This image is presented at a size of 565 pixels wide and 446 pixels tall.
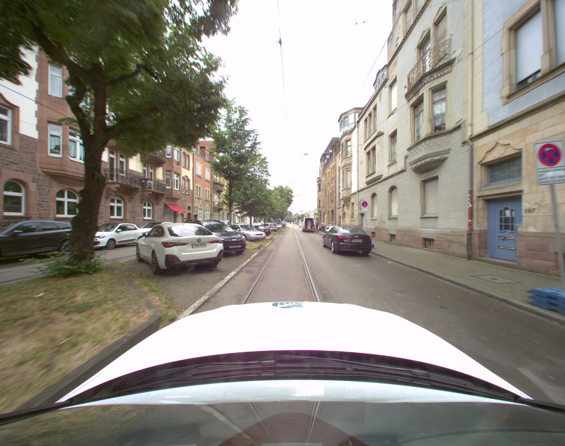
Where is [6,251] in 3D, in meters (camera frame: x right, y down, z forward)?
(-10.41, 1.10, 7.87)

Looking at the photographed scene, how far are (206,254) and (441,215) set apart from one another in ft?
33.5

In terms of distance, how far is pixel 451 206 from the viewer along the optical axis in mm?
9173

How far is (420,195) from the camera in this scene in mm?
11398

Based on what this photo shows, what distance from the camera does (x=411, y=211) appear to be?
1218 centimetres

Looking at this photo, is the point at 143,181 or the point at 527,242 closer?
the point at 527,242

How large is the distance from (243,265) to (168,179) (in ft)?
86.0

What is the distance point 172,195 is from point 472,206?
89.1 ft

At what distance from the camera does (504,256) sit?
7.17 meters

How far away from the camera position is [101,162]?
5.82m

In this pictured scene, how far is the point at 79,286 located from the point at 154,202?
2155 centimetres

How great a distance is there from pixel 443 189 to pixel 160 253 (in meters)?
11.5

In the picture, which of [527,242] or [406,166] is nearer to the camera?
[527,242]

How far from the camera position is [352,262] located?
26.8ft

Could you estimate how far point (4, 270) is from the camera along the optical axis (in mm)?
6804

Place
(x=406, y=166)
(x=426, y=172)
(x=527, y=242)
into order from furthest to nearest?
(x=406, y=166) → (x=426, y=172) → (x=527, y=242)

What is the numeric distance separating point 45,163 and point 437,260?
70.8 feet

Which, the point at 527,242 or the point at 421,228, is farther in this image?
the point at 421,228

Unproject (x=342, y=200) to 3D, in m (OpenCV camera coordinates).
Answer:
(7.07, -2.69, 26.44)

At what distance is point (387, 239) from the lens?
15.3 meters

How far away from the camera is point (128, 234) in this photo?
13.6 meters

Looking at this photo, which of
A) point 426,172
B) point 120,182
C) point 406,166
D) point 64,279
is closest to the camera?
point 64,279

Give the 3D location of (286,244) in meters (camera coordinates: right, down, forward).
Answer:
(0.00, 1.61, 15.04)
